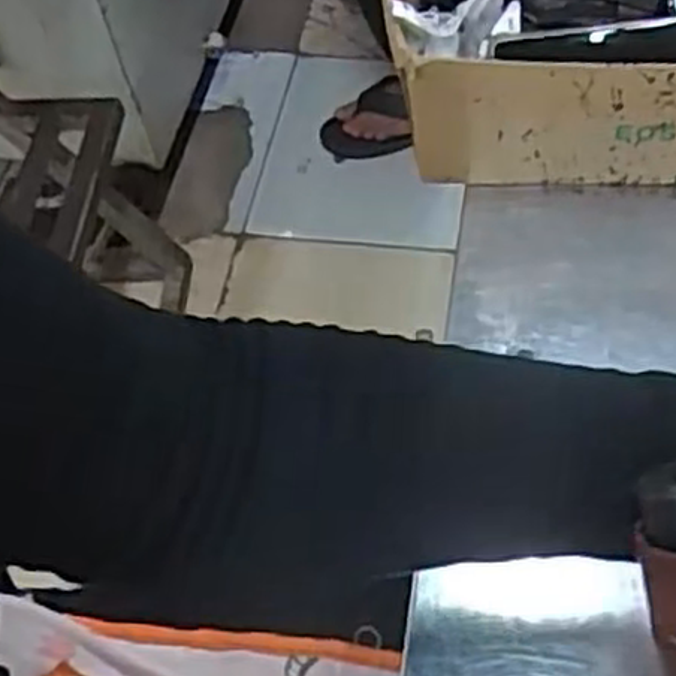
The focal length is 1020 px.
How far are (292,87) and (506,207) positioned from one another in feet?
3.645

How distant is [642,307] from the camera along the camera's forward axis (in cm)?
61.3

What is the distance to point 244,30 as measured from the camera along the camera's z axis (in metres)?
1.747

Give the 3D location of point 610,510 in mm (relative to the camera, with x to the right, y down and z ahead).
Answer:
(89, 56, 337)

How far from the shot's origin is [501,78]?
1.716ft

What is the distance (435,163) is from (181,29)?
3.170ft

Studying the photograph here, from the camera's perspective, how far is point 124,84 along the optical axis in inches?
51.46

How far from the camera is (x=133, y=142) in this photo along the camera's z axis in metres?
1.379

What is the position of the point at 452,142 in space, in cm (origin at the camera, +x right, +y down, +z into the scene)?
(6.5, -11.2, 57.9)

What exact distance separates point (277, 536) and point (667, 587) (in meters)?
0.126

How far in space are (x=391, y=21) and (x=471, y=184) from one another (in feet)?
0.377

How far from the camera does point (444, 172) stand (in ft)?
1.985

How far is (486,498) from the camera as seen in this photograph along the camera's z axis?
34.8 cm

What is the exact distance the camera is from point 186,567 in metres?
0.354

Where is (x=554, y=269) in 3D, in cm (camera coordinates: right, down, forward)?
(12.9, -4.1, 60.4)

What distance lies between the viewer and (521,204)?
599 millimetres

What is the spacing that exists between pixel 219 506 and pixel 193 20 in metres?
1.237
